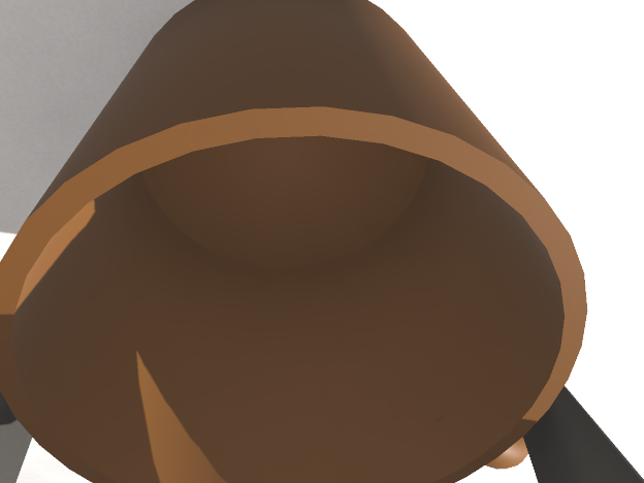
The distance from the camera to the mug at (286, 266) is 15.1 cm.
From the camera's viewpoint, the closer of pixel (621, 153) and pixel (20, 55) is pixel (20, 55).
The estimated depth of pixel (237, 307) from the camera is 13.4 cm.
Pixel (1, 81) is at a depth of 11.9 cm.
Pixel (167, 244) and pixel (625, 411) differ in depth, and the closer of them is pixel (167, 244).
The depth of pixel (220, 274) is 14.1 cm.
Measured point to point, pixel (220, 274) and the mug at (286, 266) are 2.0 cm apart.
